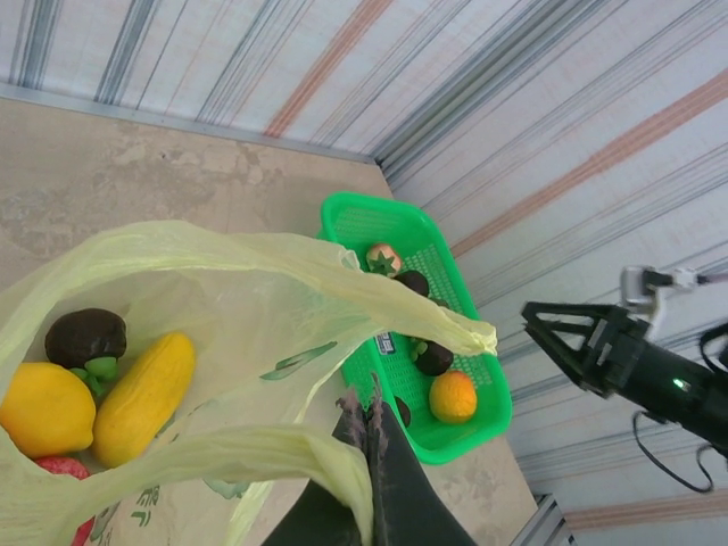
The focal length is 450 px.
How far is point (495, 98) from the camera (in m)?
0.818
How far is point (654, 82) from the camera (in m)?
0.660
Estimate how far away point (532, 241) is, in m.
0.791
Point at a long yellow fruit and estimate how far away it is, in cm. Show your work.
Position in the image: (148, 395)
Edges: (120, 381), (169, 419)
Size in the image = √((169 - 120)² + (419 - 381)²) = 62 px
Actual size ≈ 5.2 cm
Distance from the camera = focal length · actual size / size in the image = 450 · 5.2 / 62 = 37.7 cm
